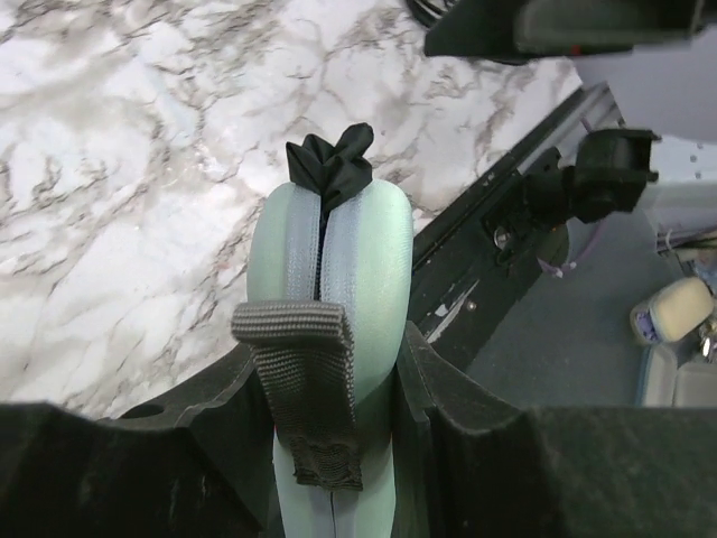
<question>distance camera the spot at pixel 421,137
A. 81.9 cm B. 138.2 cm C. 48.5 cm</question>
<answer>C. 48.5 cm</answer>
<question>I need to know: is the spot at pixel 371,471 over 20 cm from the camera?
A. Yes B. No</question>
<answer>B. No</answer>
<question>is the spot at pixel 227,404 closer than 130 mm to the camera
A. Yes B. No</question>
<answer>A. Yes</answer>
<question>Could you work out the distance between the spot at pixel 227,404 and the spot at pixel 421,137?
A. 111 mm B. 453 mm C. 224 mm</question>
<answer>B. 453 mm</answer>
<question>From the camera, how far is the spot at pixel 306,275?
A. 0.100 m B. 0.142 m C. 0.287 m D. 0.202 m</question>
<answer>A. 0.100 m</answer>
